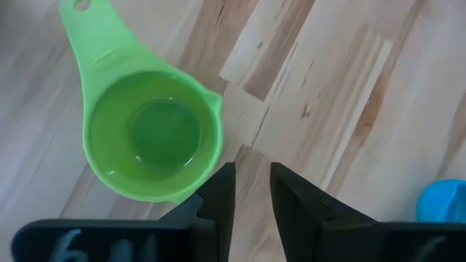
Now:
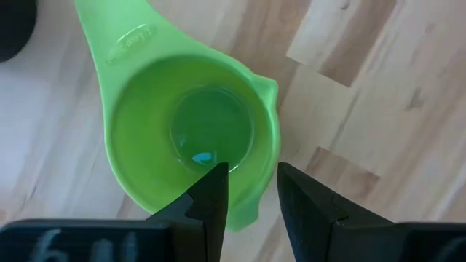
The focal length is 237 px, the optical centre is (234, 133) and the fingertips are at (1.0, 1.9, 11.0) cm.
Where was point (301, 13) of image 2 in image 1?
[230, 47]
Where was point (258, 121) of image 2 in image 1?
[206, 127]
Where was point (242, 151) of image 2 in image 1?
[192, 150]
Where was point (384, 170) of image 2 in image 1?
[288, 161]
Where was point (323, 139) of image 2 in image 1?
[247, 138]
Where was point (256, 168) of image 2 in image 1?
[201, 163]
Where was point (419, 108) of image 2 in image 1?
[307, 118]
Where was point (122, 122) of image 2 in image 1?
[97, 123]
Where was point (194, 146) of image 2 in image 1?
[151, 147]
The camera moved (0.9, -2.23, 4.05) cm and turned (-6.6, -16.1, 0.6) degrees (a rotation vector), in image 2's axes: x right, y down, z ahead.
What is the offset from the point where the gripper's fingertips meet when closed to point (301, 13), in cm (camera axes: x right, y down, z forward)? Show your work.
Match in image 1: (230, 47)
Lens distortion: small
Corrected for the turn = (230, 47) rotated by (6.6, 16.1, -0.6) degrees = (299, 10)
Parallax in y = 10 - 13 = -3 px, too small to triangulate
Depth ≈ 14.0 cm
Right of the camera = (x - centre x) · depth / focal length = (301 - 234) · 14.0 / 237 = 4.0 cm
Down from the camera = (y - centre y) · depth / focal length = (13 - 133) · 14.0 / 237 = -7.1 cm
Offset = (right, down, depth) - fingertips = (4.0, -7.1, 14.0) - (1.0, 1.9, 11.0) = (3.0, -9.0, 3.0) cm
Would the fingertips close on that exact spot? no
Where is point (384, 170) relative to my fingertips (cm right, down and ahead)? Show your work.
Match in image 1: (288, 161)
Lens distortion: small
Corrected for the turn = (288, 161) rotated by (6.6, 16.1, -0.6) degrees = (365, 134)
Parallax in y = 134 - 170 = -36 px
Pixels from centre = 134 - 133 = 1 px
Depth = (focal length · move down - pixels from centre · move ahead) / parallax = (237 · (-2.23) - 1 · 4.05) / (-36) = (-528.51 - 4.05) / (-36) = -532.56 / (-36) = 14.8 cm
Right of the camera ≈ 9.5 cm
Down from the camera ≈ 2.4 cm
Offset = (right, down, depth) - fingertips = (9.5, 2.4, 14.8) - (1.0, 1.9, 11.0) = (8.5, 0.5, 3.8) cm
Would the fingertips close on that exact spot? no
